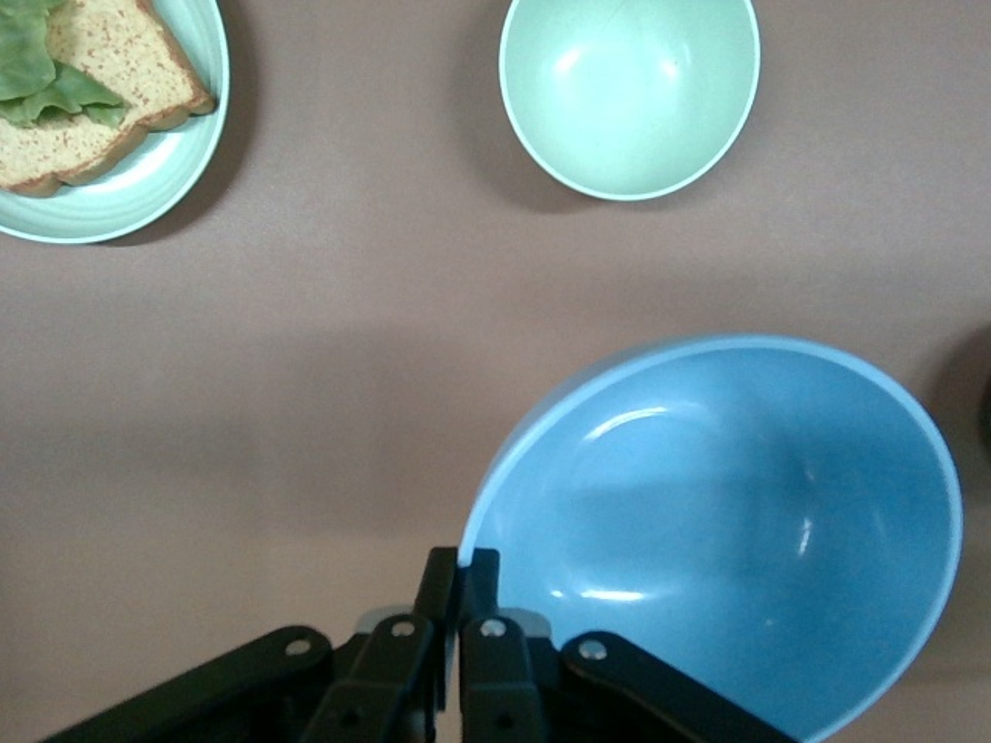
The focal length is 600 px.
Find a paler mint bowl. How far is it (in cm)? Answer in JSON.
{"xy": [629, 92], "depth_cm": 35.1}
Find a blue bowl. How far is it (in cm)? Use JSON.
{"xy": [730, 525], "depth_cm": 19.2}
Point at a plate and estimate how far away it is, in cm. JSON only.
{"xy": [172, 154], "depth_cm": 35.1}
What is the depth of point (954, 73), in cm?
36.4
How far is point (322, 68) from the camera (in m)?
0.352
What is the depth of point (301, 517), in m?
0.408
